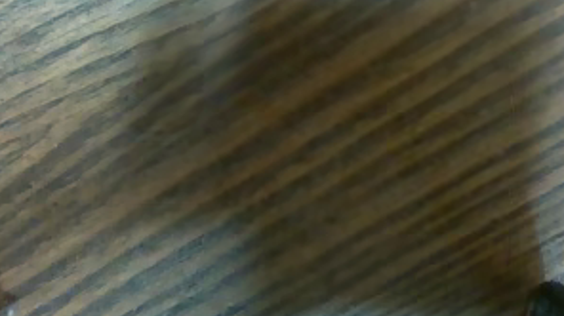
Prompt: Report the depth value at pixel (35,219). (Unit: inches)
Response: 3.9 in.

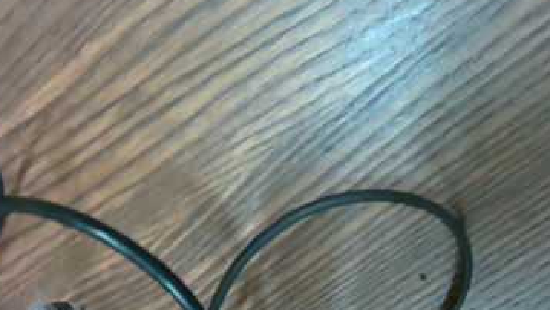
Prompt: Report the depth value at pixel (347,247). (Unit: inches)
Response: 6.7 in.

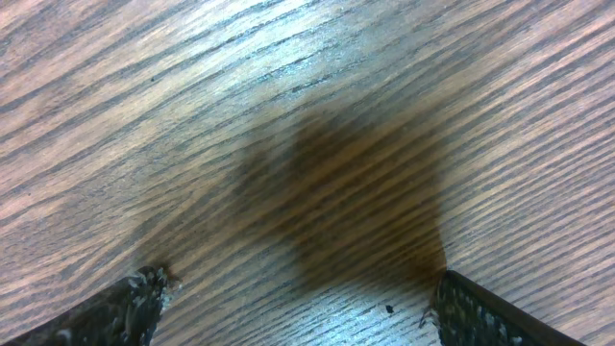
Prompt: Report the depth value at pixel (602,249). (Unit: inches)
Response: 3.7 in.

